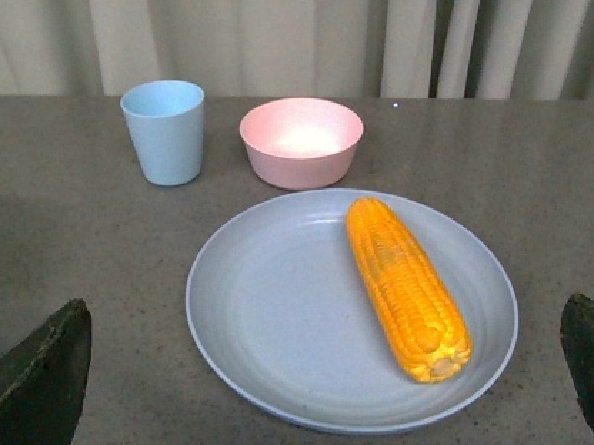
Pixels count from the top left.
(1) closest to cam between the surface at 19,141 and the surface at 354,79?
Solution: The surface at 19,141.
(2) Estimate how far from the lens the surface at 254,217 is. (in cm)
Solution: 46.5 cm.
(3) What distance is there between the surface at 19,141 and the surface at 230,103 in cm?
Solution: 24.8 cm.
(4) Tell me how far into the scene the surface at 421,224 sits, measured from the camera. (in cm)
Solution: 46.5 cm.
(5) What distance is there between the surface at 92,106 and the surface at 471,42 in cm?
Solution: 46.6 cm.
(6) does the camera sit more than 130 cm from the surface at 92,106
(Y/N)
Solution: N.
